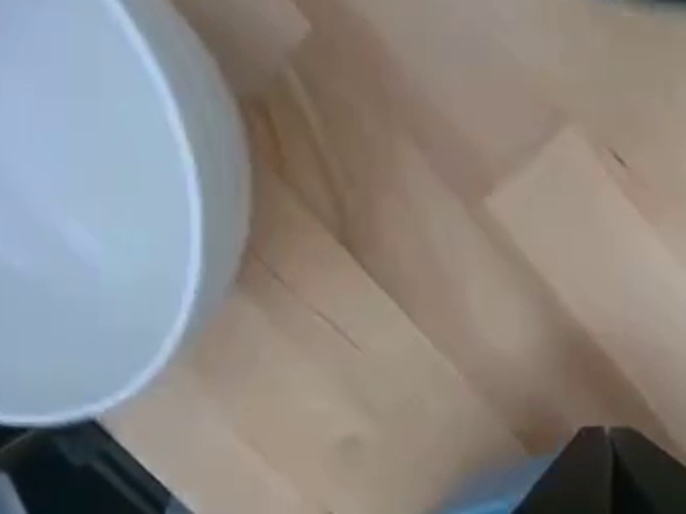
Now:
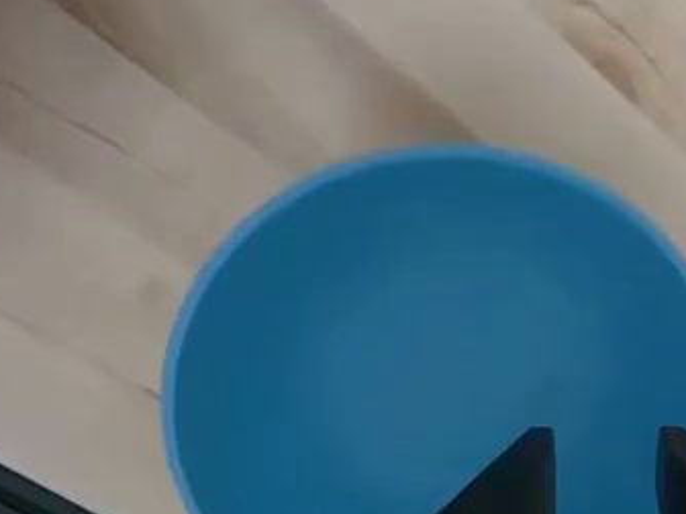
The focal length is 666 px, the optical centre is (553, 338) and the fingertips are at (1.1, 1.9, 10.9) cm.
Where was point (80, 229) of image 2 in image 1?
[310, 391]
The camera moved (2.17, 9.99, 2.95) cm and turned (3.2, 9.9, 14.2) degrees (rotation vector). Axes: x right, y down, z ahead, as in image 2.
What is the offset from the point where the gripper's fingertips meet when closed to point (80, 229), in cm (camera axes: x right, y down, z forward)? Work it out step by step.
In image 1: (310, 391)
Lens distortion: small
Without the rotation = (310, 391) rotated by (-3.2, -9.9, -14.2) degrees = (196, 513)
Disparity in y = 513 - 229 = 284 px
Pixels from centre = 513 - 338 = 175 px
Depth = (focal length · move down - pixels from centre · move ahead) / disparity = (666 · 9.99 - 175 · 2.95) / 284 = (6653.34 - 516.25) / 284 = 6137.09 / 284 = 21.6 cm
Right of the camera ≈ -15.5 cm
Down from the camera ≈ -3.6 cm
Offset = (right, down, depth) - fingertips = (-15.5, -3.6, 21.6) - (1.1, 1.9, 10.9) = (-16.6, -5.5, 10.7) cm
If I closed now, would that point be between the fingertips? no
